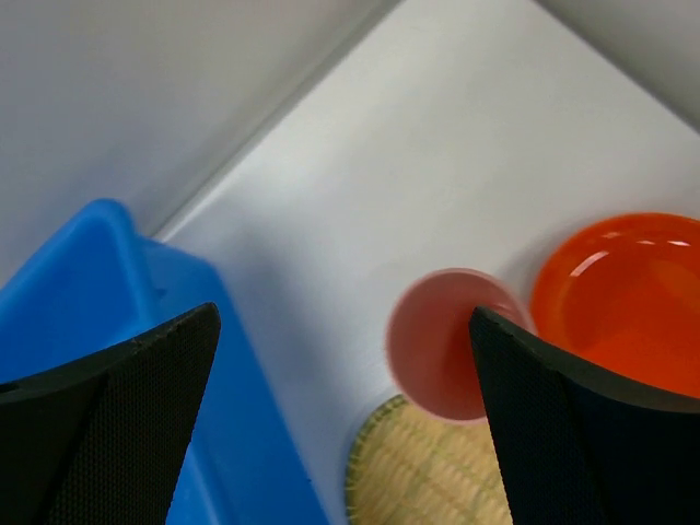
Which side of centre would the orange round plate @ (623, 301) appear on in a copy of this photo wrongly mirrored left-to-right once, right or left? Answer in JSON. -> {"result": "left"}
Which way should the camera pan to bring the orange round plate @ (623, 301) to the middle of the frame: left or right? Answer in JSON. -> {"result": "right"}
